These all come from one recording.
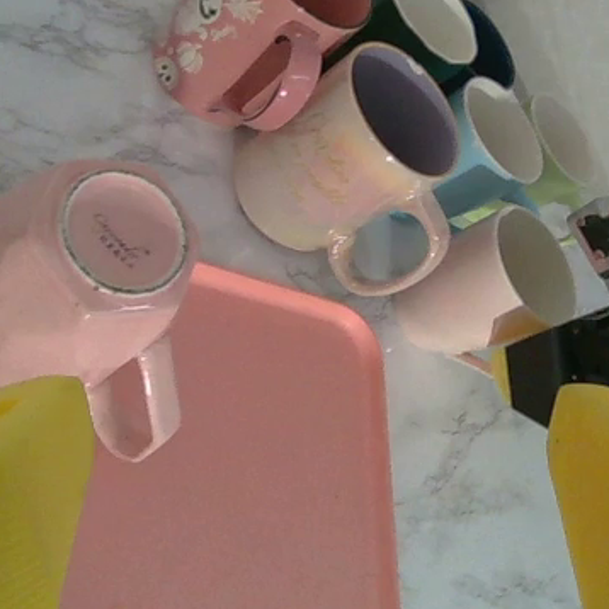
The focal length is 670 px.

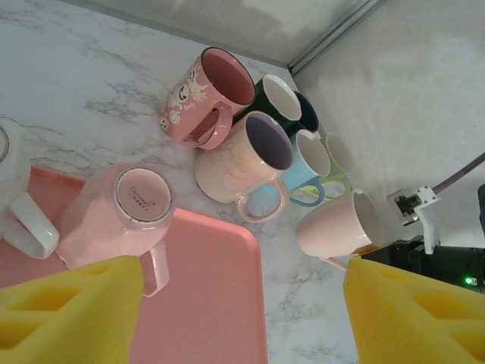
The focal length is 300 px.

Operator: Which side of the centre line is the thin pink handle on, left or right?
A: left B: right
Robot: A
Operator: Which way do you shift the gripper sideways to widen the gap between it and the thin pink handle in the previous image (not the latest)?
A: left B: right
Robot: A
